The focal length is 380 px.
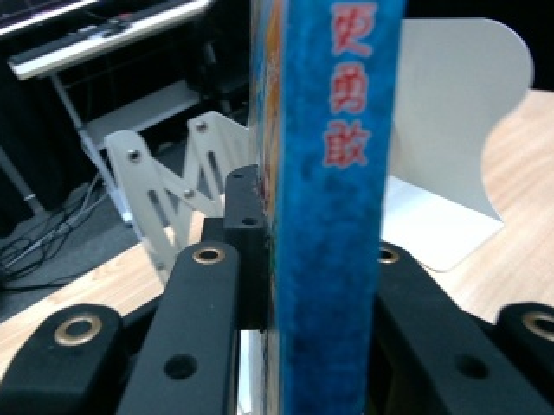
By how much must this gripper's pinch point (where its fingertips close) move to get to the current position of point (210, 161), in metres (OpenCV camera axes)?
(-0.062, -0.043, 0.224)

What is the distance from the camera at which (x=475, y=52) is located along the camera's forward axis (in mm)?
297

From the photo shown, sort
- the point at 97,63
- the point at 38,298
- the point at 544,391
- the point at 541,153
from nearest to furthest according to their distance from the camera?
the point at 544,391, the point at 541,153, the point at 38,298, the point at 97,63

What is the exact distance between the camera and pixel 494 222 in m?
0.357

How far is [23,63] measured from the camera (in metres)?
1.387

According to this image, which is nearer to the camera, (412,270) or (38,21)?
(412,270)

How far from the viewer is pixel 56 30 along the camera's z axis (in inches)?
65.67

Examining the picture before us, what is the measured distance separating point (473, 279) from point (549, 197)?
0.131 metres

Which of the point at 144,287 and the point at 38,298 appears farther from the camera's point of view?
the point at 38,298

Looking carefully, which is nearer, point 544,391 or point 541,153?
point 544,391

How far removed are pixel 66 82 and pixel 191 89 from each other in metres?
0.619

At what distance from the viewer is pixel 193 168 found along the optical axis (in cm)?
32.3

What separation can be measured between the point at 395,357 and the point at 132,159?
0.263m

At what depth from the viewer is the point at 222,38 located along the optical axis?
182.6cm

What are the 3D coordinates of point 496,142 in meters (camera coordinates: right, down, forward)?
(0.255, -0.076, 0.457)

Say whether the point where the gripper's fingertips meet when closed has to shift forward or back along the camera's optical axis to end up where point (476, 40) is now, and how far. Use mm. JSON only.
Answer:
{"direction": "forward", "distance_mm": 179}

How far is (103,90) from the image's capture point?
6.193 feet

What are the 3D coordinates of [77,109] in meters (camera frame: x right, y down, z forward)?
(-1.017, -0.497, 1.831)

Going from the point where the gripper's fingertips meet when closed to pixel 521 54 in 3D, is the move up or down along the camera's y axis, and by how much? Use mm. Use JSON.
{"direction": "up", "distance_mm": 108}

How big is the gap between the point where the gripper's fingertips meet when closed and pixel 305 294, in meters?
0.059

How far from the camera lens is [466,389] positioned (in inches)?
1.96

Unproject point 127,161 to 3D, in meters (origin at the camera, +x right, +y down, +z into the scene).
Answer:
(-0.115, -0.035, 0.279)

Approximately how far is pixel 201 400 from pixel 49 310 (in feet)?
1.376

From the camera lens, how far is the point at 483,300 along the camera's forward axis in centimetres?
29.8

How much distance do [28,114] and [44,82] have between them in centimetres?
17.8

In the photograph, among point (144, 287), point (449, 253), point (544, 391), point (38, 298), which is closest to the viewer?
point (544, 391)

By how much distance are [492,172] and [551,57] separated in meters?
0.512
